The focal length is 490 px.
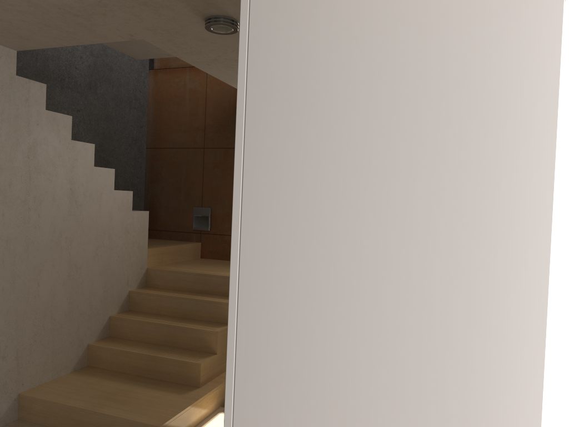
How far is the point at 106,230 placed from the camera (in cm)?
415

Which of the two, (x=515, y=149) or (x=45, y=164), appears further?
(x=45, y=164)

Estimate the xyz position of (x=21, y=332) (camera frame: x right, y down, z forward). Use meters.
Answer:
(-1.81, 0.82, 3.40)

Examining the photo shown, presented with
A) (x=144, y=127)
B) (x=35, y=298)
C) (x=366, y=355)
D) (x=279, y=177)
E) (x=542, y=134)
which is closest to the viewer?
(x=542, y=134)

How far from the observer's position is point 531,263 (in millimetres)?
841

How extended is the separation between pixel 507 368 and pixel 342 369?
29 cm

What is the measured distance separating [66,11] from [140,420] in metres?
2.40

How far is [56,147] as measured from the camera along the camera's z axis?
3607 millimetres

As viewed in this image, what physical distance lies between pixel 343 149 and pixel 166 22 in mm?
2023

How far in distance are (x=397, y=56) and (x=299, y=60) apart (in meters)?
0.19

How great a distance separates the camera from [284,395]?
1000 millimetres

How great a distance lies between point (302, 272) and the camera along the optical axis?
3.24ft

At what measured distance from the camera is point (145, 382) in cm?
370

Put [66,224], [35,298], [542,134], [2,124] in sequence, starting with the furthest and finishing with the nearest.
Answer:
[66,224]
[35,298]
[2,124]
[542,134]

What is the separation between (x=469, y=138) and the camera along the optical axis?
875 mm

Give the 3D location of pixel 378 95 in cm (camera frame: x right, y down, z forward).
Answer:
(18, -22, 93)

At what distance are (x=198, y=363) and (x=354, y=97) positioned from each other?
10.2ft

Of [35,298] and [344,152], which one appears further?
[35,298]

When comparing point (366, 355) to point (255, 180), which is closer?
point (366, 355)

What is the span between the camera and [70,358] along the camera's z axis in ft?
12.6

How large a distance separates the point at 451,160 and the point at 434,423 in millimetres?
479

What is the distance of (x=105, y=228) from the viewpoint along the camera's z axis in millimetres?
4141

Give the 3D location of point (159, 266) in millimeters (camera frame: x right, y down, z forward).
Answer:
(-1229, 517, 4855)
